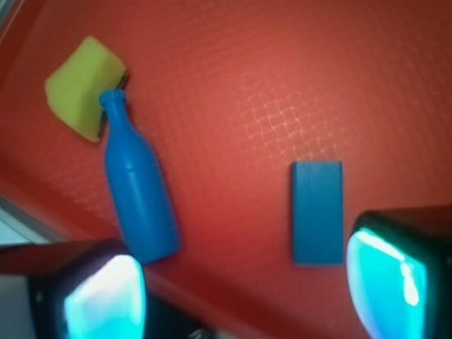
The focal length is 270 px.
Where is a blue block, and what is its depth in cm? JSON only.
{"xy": [316, 212], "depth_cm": 16.9}
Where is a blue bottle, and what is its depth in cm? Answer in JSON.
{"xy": [137, 183], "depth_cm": 16.4}
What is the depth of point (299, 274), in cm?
17.6
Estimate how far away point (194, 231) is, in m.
0.182
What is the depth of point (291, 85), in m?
0.191
